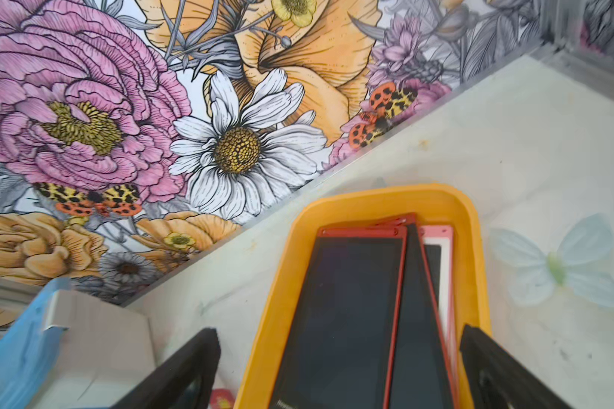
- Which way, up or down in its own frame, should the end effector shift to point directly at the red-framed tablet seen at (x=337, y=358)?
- Shift down.
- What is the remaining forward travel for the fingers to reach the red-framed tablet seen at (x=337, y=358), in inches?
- Around 4.7 inches forward.
